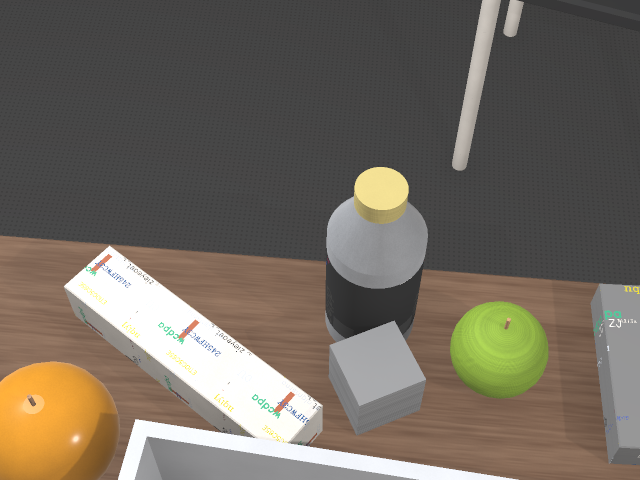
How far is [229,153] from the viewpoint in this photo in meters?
1.854

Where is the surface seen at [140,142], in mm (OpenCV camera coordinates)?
(-344, -187, 1868)

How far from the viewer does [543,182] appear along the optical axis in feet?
5.967

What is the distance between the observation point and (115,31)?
203.7 centimetres

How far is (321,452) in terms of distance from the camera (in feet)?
1.721

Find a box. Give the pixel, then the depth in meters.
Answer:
[190,354], 0.597 meters

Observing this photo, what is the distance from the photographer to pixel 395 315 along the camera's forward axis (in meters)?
0.602

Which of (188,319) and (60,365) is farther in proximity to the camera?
(188,319)

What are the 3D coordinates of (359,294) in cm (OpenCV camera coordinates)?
(2.3, 3.2, 58.0)

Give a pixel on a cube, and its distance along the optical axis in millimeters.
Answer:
[376,377], 584 millimeters

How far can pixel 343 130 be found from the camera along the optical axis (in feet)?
6.193

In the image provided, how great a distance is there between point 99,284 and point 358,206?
19.0cm

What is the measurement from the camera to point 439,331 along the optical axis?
0.652 meters

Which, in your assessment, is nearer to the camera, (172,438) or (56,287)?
(172,438)

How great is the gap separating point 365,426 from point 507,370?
0.094 m

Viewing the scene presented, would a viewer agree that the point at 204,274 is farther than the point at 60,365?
Yes

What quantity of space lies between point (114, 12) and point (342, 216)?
163.9 cm

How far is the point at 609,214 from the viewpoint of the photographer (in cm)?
177.8

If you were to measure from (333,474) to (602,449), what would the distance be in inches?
7.25
